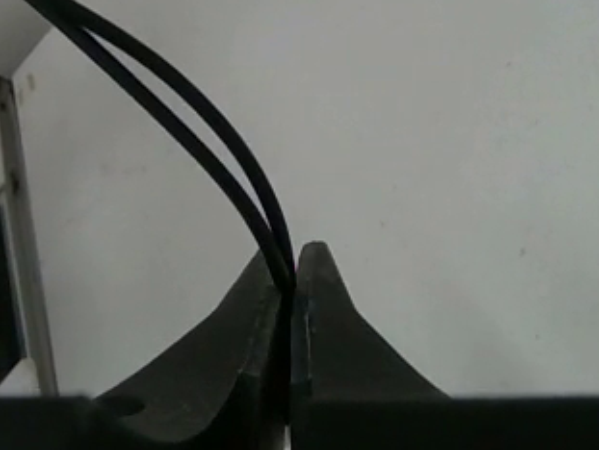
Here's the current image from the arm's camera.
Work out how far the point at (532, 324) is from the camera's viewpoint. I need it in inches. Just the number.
12.6
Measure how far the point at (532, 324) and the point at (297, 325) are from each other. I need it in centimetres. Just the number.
24.1
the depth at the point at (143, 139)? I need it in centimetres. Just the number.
57.6
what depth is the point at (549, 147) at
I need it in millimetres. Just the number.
343
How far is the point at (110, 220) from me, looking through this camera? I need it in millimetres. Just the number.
568
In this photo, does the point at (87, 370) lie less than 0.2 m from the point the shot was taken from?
No.
